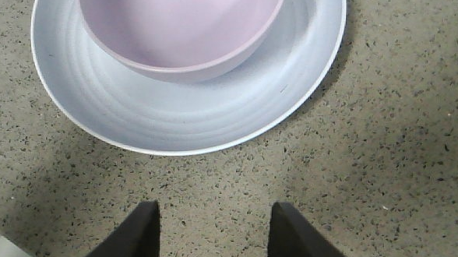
TCP aim correction toward the lavender bowl located at column 178, row 19 - Left: 27 millimetres / up: 47 millimetres
forward TCP travel left to the lavender bowl located at column 178, row 19 - 202 millimetres
